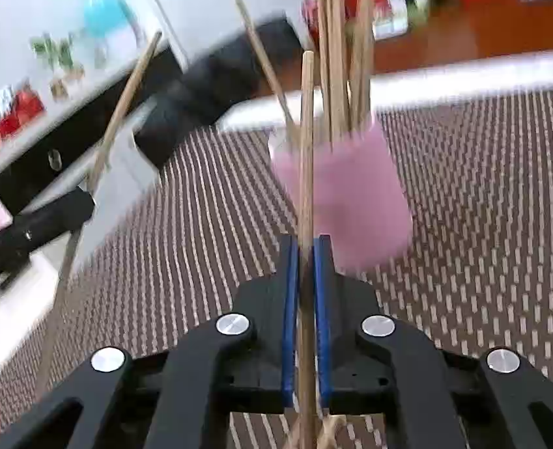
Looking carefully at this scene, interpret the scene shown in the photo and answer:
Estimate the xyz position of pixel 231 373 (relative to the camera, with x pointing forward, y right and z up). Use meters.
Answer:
(0.077, -0.009, -0.030)

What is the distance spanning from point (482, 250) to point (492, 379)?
0.935 ft

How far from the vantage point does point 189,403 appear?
0.064m

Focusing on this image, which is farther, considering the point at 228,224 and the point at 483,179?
the point at 228,224

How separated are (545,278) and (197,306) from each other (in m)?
0.341

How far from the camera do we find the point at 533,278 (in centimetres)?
27.0

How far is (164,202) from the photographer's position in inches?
25.90

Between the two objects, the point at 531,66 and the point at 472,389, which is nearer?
the point at 472,389

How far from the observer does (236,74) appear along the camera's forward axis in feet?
2.721

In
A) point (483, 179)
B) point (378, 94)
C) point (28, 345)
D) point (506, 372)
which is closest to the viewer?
point (506, 372)

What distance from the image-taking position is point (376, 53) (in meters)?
0.749

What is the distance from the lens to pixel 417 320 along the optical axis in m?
0.302

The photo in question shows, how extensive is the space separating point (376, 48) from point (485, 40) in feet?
0.810

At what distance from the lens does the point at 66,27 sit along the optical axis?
1316 millimetres

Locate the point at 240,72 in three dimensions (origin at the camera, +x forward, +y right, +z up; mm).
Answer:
(833, -82, 329)

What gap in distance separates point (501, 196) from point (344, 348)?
1.092 ft

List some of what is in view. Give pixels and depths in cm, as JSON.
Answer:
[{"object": "pink cup", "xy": [355, 189], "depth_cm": 31.8}]

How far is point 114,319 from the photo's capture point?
18.81 inches
